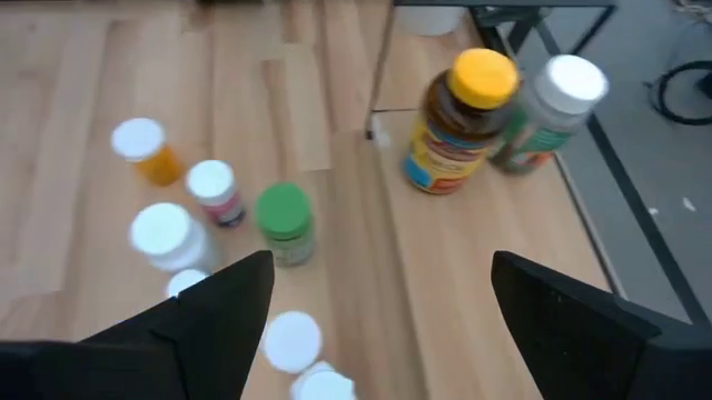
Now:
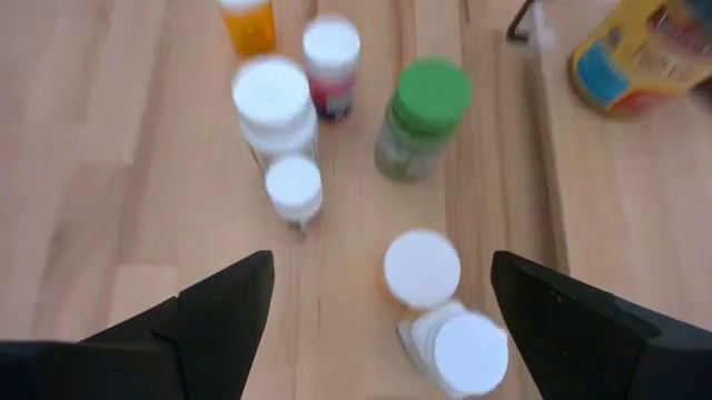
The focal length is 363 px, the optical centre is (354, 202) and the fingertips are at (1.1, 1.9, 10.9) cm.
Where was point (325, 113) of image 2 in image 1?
[221, 224]
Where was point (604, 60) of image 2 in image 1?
[413, 161]
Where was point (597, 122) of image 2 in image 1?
[426, 199]
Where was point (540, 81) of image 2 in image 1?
[382, 173]
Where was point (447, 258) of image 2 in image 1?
[311, 330]
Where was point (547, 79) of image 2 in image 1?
[386, 172]
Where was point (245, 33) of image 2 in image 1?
[154, 167]
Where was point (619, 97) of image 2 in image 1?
[430, 183]
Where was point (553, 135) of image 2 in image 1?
[394, 215]
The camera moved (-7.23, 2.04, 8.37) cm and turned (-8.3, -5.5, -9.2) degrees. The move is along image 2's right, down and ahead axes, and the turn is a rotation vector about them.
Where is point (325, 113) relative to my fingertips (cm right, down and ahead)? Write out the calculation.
Match in image 1: (221, 224)
Lens distortion: small
Without the rotation = (221, 224) rotated by (8.3, 5.5, 9.2) degrees = (261, 153)
Disparity in x = 261 − 325 = -64 px
Pixels from centre = 261 − 354 = -93 px
Depth = (focal length × move right − pixels from centre × move ahead) / disparity = (363 × (-7.23) − (-93) × 8.37) / (-64) = (-2624.49 − (-778.41)) / (-64) = -1846.08 / (-64) = 28.8 cm
Right of the camera = (x − centre x) × depth / focal length = (325 − 354) × 28.8 / 363 = -2.3 cm
Down from the camera = (y − centre y) × depth / focal length = (113 − 202) × 28.8 / 363 = -7.1 cm
Offset = (right, down, depth) − fingertips = (-2.3, -7.1, 28.8) − (1.1, 1.9, 10.9) = (-3.4, -9.0, 17.9) cm
Between the fingers? no
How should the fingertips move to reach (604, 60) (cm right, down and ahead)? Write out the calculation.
Match in image 1: (413, 161)
Lens distortion: small
Without the rotation = (413, 161) rotated by (8.3, 5.5, 9.2) degrees = (462, 119)
Disparity in x = 462 − 604 = -142 px
Pixels from centre = 462 − 354 = 108 px
Depth = (focal length × move right − pixels from centre × move ahead) / disparity = (363 × (-7.23) − 108 × 8.37) / (-142) = (-2624.49 − 903.96) / (-142) = -3528.45 / (-142) = 24.8 cm
Right of the camera ≈ 17.3 cm
Down from the camera ≈ -9.8 cm
Offset = (right, down, depth) − fingertips = (17.3, -9.8, 24.8) − (1.1, 1.9, 10.9) = (16.2, -11.7, 13.9) cm
Between the fingers? no
